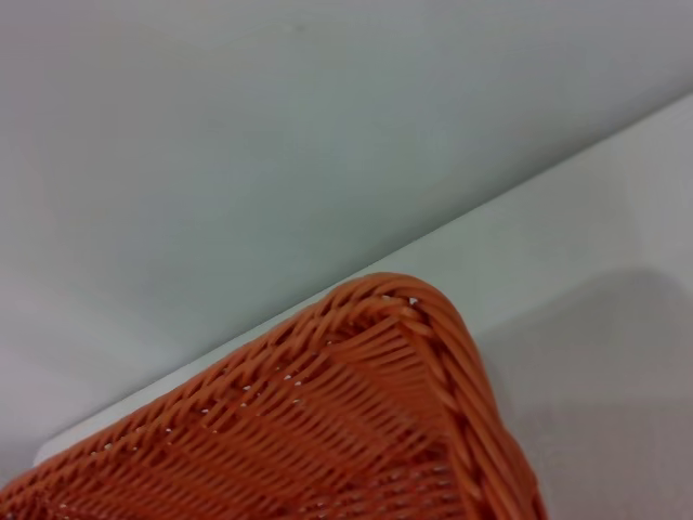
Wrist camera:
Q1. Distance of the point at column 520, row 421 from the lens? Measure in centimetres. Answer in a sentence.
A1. Relative to the camera, the point at column 520, row 421 sits at a depth of 32.0 cm.

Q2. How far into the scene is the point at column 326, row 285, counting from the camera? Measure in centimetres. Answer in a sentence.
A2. The range from the camera to the point at column 326, row 285 is 49.0 cm.

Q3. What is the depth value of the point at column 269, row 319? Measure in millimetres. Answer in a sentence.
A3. From the lens, the point at column 269, row 319 is about 516 mm away.

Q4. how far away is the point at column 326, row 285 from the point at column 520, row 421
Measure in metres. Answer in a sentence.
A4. Measured point to point, the point at column 520, row 421 and the point at column 326, row 285 are 0.206 m apart.

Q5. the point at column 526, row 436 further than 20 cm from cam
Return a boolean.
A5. True

